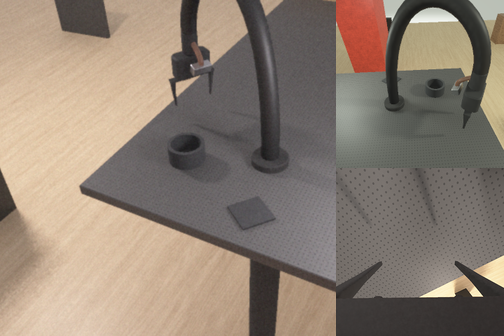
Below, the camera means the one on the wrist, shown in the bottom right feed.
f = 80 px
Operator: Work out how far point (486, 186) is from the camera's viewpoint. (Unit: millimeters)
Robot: 126 millimeters
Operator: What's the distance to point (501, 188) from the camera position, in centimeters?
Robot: 13 centimeters
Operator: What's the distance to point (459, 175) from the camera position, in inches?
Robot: 5 inches
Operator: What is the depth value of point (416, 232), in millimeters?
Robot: 145 millimeters
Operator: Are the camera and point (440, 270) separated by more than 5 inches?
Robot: Yep
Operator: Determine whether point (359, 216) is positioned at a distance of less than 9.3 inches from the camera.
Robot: Yep
